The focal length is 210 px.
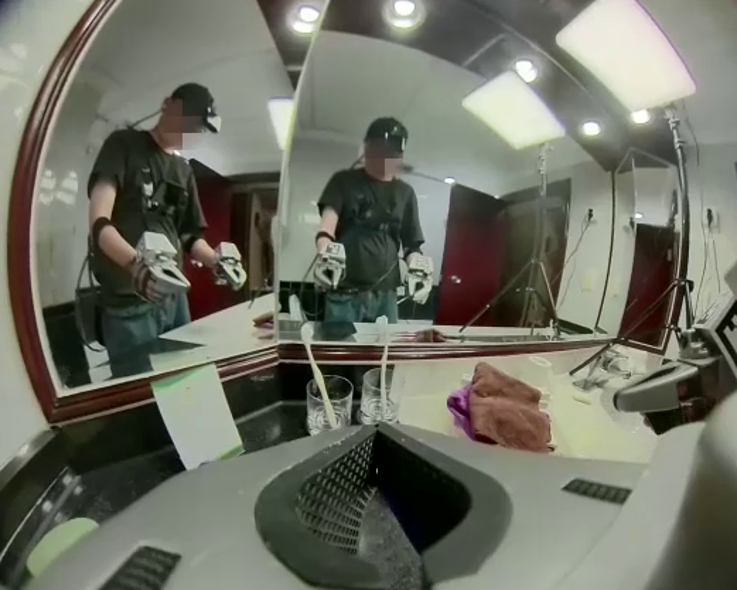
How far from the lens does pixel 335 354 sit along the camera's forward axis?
1.300ft

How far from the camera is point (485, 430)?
0.246 meters

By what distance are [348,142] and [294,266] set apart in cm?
115.6

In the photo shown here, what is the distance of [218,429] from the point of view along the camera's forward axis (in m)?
0.232

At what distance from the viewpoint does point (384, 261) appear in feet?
3.412

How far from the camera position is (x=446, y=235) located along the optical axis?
183.3 centimetres

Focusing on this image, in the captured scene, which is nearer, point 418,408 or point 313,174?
point 418,408

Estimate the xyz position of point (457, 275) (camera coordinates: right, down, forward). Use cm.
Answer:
(82.6, -19.4, 189.4)

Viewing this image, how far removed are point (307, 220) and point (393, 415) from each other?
5.446ft

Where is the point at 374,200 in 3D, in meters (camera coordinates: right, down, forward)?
(0.026, -0.461, 0.997)

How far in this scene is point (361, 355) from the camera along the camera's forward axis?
407 millimetres

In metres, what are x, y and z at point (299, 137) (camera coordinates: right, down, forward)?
(-0.577, -1.322, 1.547)

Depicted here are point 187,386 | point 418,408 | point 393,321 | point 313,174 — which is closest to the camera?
point 187,386

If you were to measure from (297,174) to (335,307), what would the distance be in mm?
1269

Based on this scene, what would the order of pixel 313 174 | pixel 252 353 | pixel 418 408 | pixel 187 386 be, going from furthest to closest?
pixel 313 174, pixel 418 408, pixel 252 353, pixel 187 386

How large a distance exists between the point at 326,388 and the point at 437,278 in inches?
69.55

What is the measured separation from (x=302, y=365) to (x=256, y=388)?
95 millimetres

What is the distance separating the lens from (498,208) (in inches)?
73.89

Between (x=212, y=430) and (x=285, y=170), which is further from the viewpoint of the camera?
(x=285, y=170)

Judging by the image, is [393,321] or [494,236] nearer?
[393,321]

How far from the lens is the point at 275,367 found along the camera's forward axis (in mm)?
369

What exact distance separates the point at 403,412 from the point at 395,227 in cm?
87.0

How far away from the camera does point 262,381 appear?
13.84 inches
